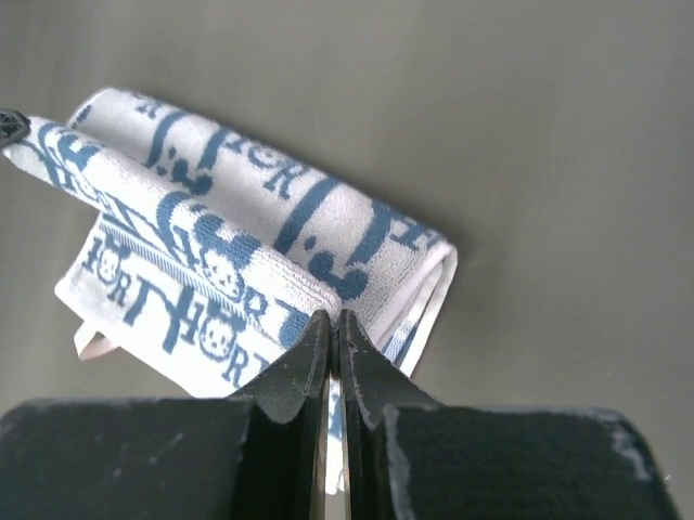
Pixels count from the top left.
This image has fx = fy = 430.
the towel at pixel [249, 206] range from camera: 22.4 cm
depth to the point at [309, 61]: 24.1 cm
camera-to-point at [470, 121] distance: 20.2 cm
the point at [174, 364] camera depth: 27.2 cm
